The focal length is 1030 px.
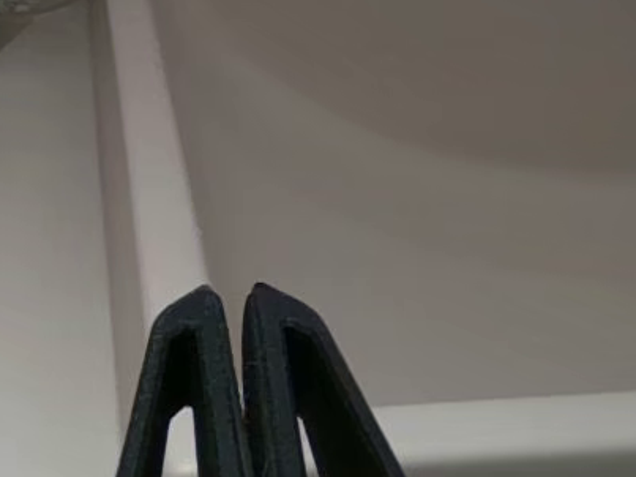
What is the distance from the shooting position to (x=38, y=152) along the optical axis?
39.7cm

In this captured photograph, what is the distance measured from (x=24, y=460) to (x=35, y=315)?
63 millimetres

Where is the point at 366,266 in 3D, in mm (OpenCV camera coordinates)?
(18, 12, 427)

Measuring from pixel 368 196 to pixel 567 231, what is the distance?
94 mm

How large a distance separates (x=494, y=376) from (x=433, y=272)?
0.232 ft

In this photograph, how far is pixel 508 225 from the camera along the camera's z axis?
0.494m

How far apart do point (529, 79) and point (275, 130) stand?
126mm

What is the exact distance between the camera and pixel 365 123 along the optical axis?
0.504 metres

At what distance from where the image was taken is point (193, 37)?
468mm

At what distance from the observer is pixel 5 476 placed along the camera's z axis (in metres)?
0.253

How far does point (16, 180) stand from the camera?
37.8 cm

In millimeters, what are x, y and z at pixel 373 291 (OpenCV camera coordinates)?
(20, 21, 412)

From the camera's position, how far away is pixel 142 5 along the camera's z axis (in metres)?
0.367

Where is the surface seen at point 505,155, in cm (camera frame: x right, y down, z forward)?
(8.7, -3.8, 52.5)

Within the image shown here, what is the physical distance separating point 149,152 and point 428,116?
0.889 feet

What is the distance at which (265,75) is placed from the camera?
486 millimetres

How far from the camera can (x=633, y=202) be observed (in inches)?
20.75
